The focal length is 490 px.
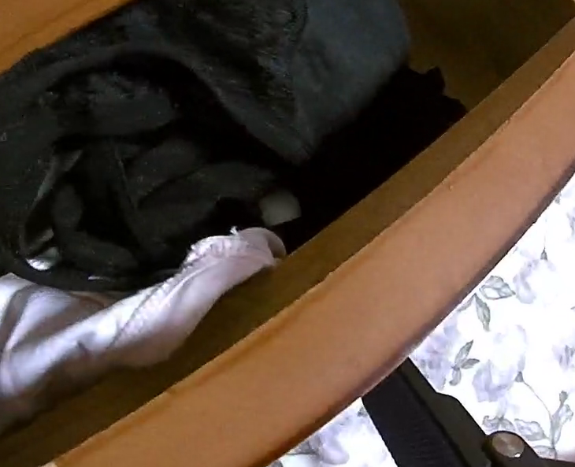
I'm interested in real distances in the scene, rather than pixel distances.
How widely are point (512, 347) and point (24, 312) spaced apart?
345mm

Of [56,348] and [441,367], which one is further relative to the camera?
[441,367]

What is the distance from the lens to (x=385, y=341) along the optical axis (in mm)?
93

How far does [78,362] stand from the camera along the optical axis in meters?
0.09

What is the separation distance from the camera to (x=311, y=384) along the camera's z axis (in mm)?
87

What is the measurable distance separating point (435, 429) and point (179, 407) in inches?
1.90

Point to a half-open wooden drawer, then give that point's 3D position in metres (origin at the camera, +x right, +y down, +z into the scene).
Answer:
[327, 297], at (0.008, 0.012, 0.089)

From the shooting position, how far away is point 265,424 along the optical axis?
0.276 ft

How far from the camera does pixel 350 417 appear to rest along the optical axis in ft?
1.15

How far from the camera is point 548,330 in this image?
34.6 centimetres

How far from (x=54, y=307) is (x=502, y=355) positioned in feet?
1.09

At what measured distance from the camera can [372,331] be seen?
92 millimetres

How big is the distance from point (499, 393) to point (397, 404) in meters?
0.28

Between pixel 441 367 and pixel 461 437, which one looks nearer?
pixel 461 437

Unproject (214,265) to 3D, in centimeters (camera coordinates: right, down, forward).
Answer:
(-1.4, 0.6, 9.2)

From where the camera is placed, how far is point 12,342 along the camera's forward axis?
86mm

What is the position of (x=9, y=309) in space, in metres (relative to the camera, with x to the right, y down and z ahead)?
(-0.058, 0.017, 0.090)
